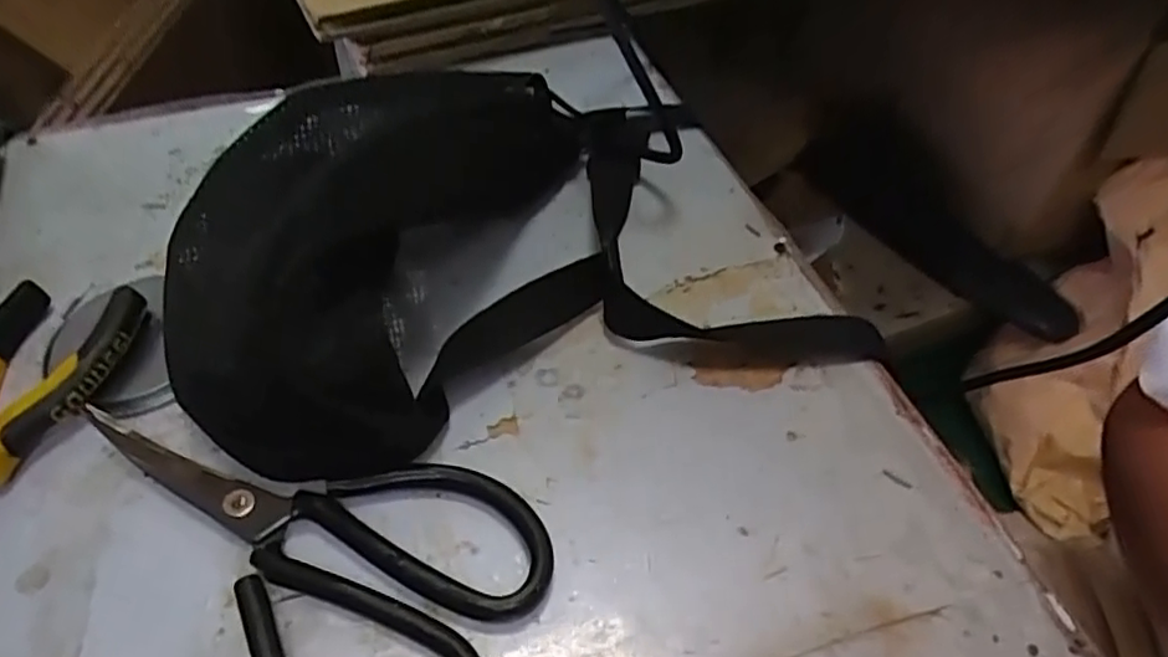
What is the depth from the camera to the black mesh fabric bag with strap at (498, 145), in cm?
34.0
